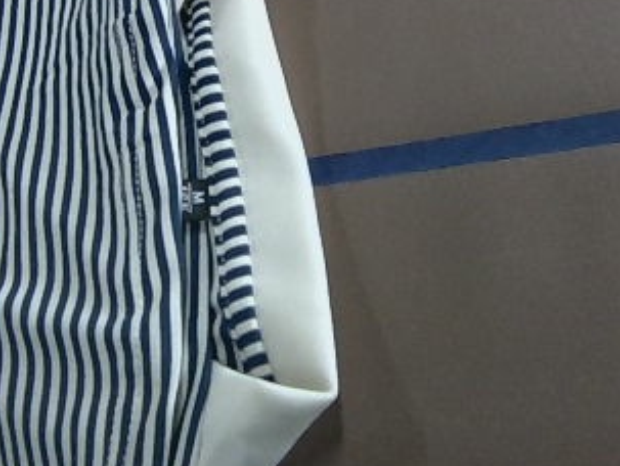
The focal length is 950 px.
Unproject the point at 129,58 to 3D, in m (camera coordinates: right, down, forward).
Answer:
(-0.062, -0.060, 0.321)

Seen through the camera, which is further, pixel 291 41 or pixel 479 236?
pixel 291 41

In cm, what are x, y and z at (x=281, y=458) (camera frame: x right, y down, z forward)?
(-0.8, 6.2, 27.0)

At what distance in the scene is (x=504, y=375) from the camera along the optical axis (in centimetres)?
25.3

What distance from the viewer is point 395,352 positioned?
0.875 ft

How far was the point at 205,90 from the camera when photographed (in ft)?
0.995

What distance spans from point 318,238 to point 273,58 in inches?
2.52

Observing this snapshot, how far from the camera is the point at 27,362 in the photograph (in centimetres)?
29.8

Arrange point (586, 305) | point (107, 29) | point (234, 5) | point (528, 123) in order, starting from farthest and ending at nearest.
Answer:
point (107, 29)
point (234, 5)
point (528, 123)
point (586, 305)

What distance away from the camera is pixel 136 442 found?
0.275 m

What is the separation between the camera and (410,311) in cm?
26.9

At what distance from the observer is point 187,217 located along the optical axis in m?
0.295

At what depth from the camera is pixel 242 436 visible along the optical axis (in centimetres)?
25.9

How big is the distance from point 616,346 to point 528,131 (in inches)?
2.58

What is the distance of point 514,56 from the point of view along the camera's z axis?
280mm

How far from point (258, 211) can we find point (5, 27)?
147 millimetres

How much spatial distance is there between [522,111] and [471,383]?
8.0cm

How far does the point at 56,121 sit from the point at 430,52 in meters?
0.135

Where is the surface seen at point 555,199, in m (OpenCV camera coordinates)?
(0.068, -0.009, 0.262)

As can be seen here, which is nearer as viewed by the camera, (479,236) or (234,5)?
(479,236)

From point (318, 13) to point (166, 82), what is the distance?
56 millimetres

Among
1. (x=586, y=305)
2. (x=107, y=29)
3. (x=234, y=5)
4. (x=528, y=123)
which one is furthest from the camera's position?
(x=107, y=29)
